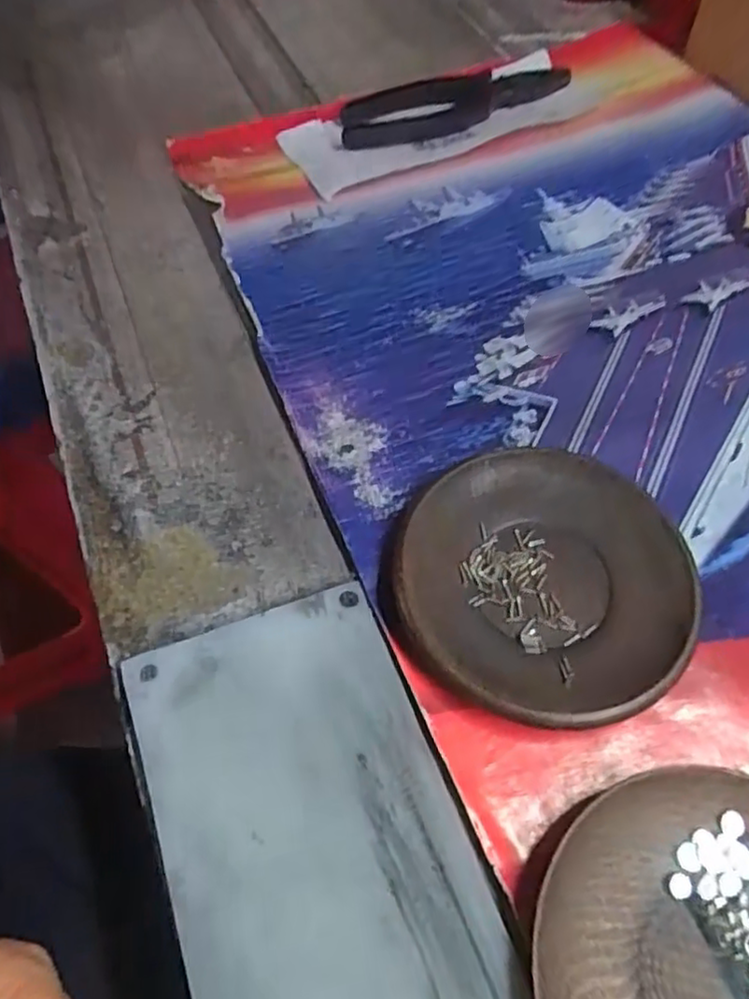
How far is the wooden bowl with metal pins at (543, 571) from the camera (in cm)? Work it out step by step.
Edge pixels: (387, 583), (700, 585)
Physical size: about 12.3 cm
Size in the image = sqrt((700 - 387)^2 + (585 - 583)^2) = 313 px
Focal length: about 660 px
Depth = focal length * physical size / size in the image = 660 * 12.3 / 313 = 25.9 cm
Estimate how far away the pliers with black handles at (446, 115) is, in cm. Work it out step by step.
Edge pixels: (341, 126), (571, 80)
Physical size: about 15.6 cm
Size in the image = sqrt((571 - 341)^2 + (126 - 80)^2) = 235 px
Depth = focal length * physical size / size in the image = 660 * 15.6 / 235 = 43.8 cm
